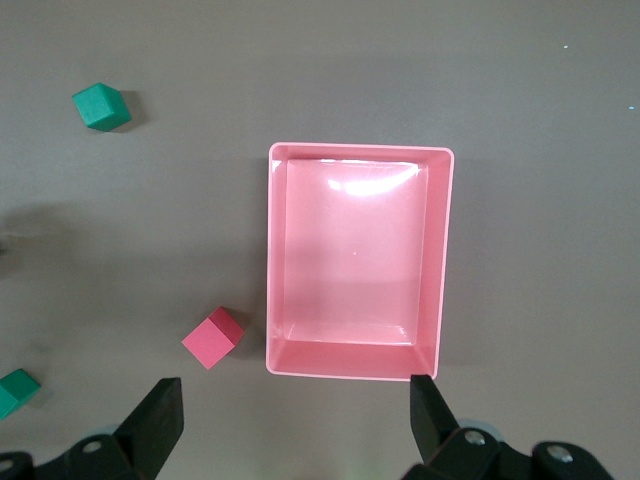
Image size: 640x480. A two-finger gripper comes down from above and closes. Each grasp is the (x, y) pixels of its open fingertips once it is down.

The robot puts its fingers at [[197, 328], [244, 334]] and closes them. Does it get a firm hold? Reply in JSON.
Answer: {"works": false, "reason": "finger_hits_object"}

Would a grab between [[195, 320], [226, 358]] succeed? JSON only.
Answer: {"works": true}

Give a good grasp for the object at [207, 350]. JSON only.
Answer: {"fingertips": [[199, 318], [228, 357]]}

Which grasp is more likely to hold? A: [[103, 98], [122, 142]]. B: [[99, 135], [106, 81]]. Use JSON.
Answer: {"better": "B", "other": "finger_hits_object"}

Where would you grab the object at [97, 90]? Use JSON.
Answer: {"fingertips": [[90, 82], [118, 136]]}

